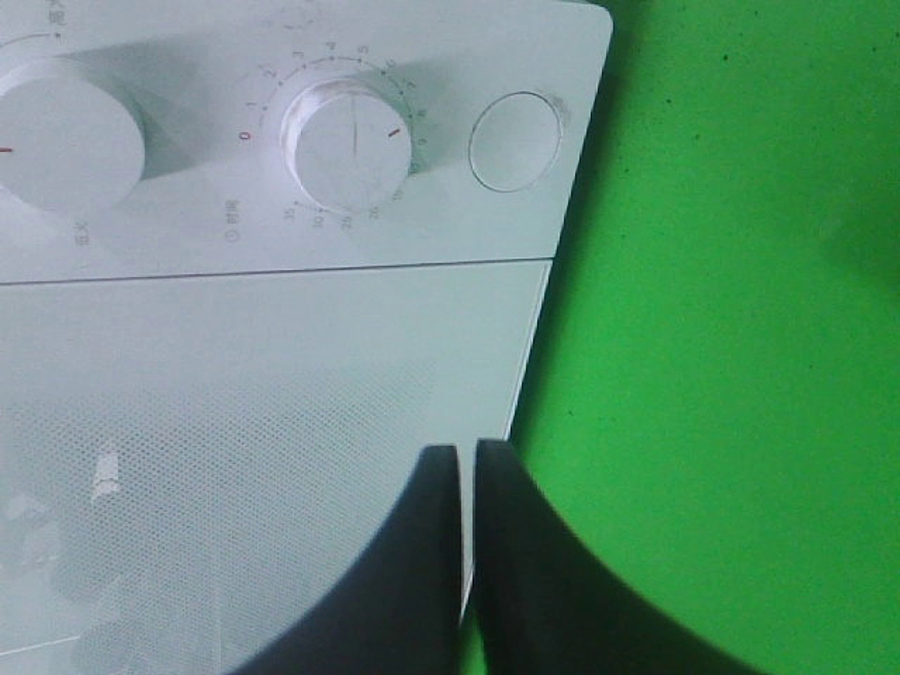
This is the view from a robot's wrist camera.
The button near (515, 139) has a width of thirty-four millimetres.
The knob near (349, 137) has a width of thirty-five millimetres.
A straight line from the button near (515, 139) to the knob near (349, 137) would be sixty-three millimetres long.
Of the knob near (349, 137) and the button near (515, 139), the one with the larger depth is the button.
